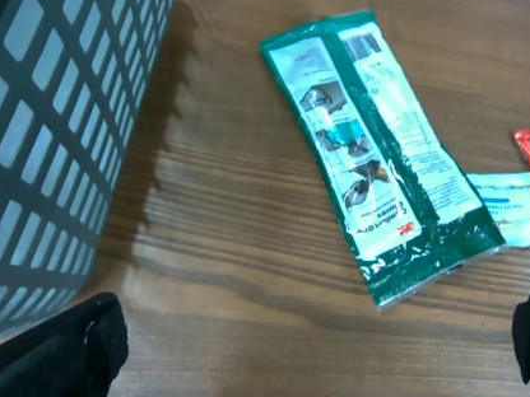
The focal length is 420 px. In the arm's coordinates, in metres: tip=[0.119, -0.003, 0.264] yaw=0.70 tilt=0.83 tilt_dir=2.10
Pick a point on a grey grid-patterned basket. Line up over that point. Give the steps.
Grey grid-patterned basket: at (26, 150)
Where the gripper would land: (268, 320)
Error right in the picture ≈ -0.125 m
Error up in the picture ≈ 0.072 m
Picture right, in the arm's axes = (cos(yaw), sin(yaw)) = (cos(0.70), sin(0.70)) = (0.765, 0.644)
Picture up, in the arm's axes = (-sin(yaw), cos(yaw)) = (-0.644, 0.765)
Move = error right × picture right + error up × picture up = -0.125 × (0.765, 0.644) + 0.072 × (-0.644, 0.765) = (-0.142, -0.025) m
Target = tip + move = (0.119, -0.003) + (-0.142, -0.025) = (-0.023, -0.028) m
Distance to move = √((-0.142)² + (-0.025)²) = 0.144 m
Lined up to begin with (within 0.02 m)? 0.144 ≥ 0.02, so no
